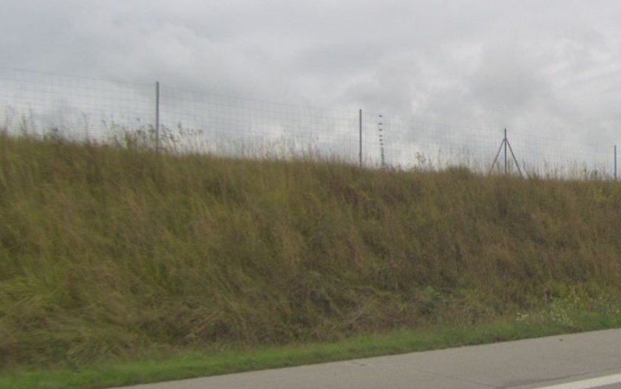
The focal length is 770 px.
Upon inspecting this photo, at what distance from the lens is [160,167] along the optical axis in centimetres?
1582

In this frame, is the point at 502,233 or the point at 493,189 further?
the point at 493,189

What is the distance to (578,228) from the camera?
63.7 feet

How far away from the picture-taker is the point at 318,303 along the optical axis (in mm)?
13594

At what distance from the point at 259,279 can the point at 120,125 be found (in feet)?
13.3

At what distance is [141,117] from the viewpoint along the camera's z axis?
16380mm

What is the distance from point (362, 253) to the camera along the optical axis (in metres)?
15.4

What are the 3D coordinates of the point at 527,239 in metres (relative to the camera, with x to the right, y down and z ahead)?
(5.38, 1.05, 18.63)

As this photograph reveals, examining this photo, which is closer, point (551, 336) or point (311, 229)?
point (551, 336)

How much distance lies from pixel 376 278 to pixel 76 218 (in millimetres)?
5393

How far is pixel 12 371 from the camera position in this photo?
8.75 meters

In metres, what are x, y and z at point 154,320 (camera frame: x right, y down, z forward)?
(-2.30, 1.84, 12.24)

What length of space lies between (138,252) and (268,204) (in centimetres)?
328

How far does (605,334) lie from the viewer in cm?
1109

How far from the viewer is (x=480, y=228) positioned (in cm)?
1805

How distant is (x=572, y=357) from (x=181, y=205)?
8.28 meters

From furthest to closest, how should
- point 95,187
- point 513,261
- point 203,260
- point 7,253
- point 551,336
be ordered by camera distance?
point 513,261 → point 95,187 → point 203,260 → point 7,253 → point 551,336

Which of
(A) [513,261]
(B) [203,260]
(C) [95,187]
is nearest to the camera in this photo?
(B) [203,260]

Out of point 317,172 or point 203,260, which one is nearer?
point 203,260

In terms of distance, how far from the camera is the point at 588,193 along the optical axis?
21455 millimetres

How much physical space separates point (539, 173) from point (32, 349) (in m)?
15.3

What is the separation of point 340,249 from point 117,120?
16.0 feet

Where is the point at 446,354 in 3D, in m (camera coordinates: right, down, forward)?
(1.69, 1.92, 9.44)
